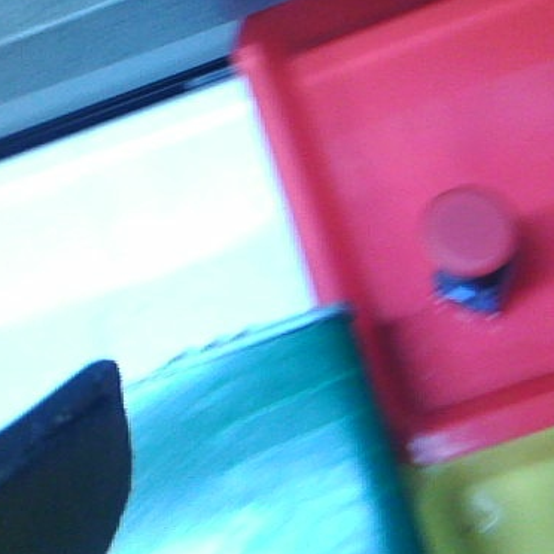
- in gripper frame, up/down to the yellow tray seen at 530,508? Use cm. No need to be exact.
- 16 cm down
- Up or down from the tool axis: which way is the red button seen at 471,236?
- down
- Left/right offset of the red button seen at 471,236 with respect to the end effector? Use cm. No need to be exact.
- 4 cm to the right
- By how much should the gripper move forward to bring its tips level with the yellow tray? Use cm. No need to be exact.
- 15 cm
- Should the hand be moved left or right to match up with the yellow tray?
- right
